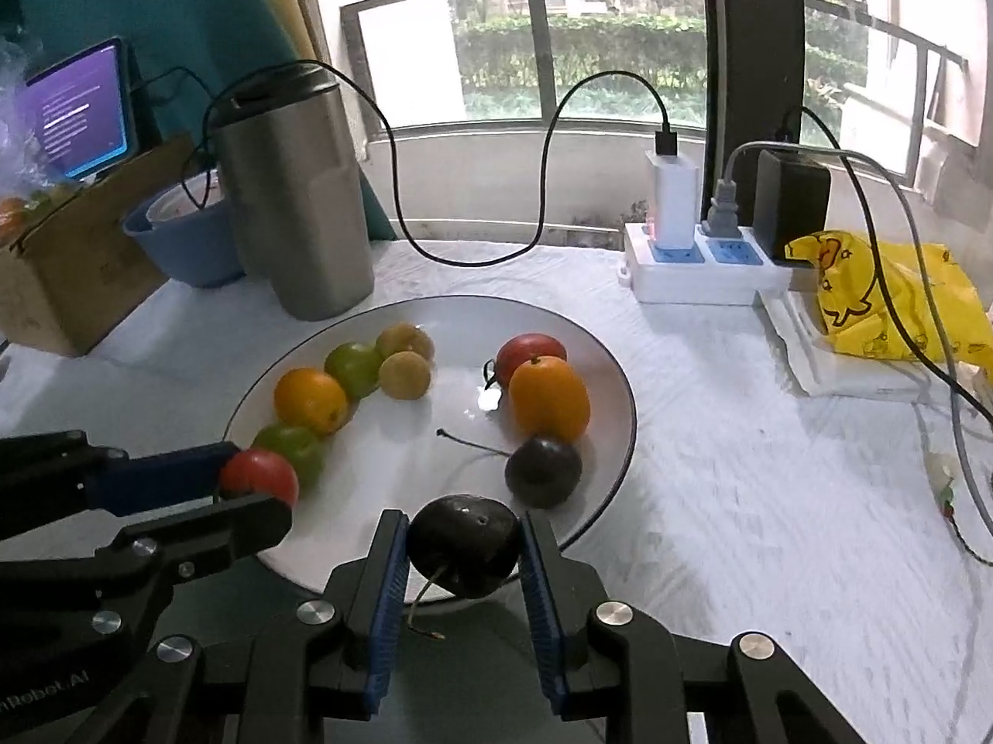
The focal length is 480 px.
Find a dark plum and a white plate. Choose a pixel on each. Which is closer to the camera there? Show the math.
Dark plum: pixel (464, 544), depth: about 11.1 cm
White plate: pixel (613, 387), depth: about 19.1 cm
Comparison: 11.1 < 19.1
Closer to the camera: dark plum
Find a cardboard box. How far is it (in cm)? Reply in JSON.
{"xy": [66, 272], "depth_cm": 30.2}
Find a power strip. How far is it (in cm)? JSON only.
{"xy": [701, 263], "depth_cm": 26.1}
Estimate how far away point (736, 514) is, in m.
0.17
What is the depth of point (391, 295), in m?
0.33
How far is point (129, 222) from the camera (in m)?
0.34
